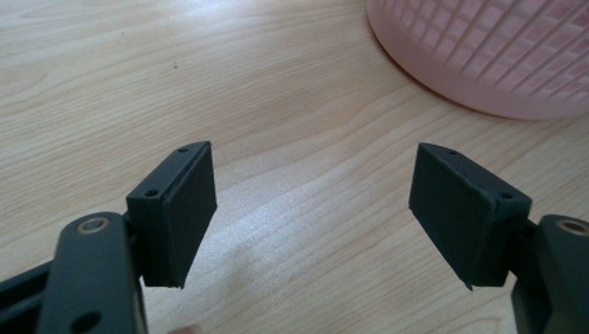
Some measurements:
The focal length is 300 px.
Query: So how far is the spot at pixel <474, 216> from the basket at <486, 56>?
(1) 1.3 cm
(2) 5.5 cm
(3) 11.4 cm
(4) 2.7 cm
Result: 3
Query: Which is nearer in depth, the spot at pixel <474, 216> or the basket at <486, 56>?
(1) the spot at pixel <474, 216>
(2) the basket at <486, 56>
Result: 1
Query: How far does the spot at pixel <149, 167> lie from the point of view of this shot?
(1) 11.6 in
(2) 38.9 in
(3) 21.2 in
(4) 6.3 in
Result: 4
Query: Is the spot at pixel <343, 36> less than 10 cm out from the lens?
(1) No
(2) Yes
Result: 1
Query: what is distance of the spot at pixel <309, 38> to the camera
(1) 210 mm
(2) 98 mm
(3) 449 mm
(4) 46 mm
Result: 1
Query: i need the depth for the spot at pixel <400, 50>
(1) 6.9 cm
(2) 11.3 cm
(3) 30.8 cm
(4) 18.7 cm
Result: 4
